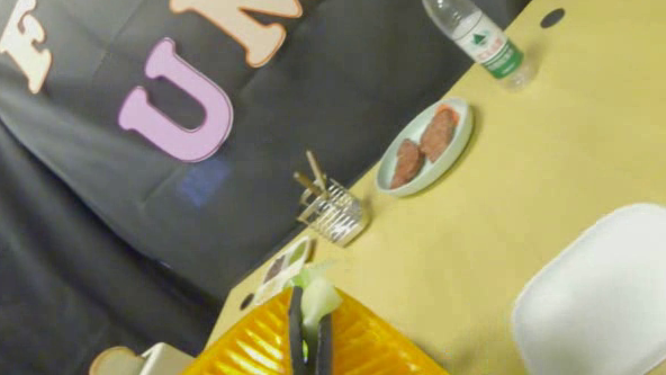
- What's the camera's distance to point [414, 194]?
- 56.3 cm
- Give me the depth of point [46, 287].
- 71.9 cm
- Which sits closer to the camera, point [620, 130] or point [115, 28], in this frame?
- Point [620, 130]
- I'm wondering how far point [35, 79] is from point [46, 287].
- 73.5 cm
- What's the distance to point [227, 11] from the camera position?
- 74.8 cm
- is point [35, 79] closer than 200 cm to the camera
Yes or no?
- Yes
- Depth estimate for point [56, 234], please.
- 83.6 cm
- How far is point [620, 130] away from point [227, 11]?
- 82.2 cm
